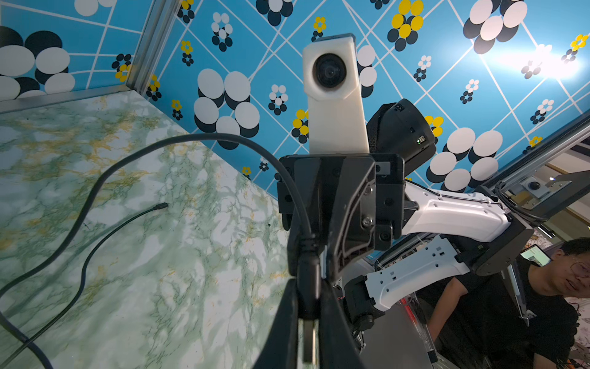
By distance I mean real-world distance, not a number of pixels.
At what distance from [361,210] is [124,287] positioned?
1.250ft

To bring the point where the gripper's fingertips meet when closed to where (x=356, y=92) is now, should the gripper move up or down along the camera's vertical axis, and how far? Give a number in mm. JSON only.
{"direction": "up", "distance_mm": 103}

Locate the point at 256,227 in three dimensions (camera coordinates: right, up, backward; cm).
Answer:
(-13.2, -13.8, -56.7)

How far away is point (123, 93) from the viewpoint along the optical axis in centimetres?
54.7

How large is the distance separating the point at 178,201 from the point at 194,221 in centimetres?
5.4

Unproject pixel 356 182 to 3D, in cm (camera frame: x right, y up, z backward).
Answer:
(3.0, -0.5, -12.2)

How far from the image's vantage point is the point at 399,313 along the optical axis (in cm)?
76.3

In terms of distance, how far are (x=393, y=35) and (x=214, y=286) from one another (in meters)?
0.677

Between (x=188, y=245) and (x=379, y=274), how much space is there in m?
0.415

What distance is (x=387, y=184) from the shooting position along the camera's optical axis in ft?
0.517

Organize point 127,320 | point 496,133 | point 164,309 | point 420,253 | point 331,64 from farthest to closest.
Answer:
1. point 496,133
2. point 420,253
3. point 164,309
4. point 127,320
5. point 331,64

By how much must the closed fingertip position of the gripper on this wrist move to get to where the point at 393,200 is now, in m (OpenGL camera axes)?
(0.067, 0.031, -0.061)

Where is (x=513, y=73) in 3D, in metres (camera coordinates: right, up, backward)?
(0.547, 0.246, -0.539)

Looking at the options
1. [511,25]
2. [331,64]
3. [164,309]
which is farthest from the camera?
[511,25]

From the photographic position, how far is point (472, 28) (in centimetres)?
50.6

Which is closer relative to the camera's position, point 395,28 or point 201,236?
point 201,236

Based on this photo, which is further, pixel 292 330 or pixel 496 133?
pixel 496 133

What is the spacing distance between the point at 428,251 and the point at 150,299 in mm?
503

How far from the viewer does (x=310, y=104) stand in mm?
151

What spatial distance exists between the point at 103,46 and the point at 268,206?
1.768 feet

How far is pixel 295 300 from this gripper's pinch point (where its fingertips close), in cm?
1.9

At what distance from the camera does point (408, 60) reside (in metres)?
0.547

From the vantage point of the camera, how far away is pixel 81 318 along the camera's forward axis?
10.32 inches

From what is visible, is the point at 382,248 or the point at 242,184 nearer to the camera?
the point at 382,248

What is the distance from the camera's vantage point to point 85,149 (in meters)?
0.393

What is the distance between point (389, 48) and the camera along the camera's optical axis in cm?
53.9

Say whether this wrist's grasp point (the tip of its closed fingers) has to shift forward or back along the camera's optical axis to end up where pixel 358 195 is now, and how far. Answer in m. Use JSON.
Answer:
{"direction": "forward", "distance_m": 0.023}
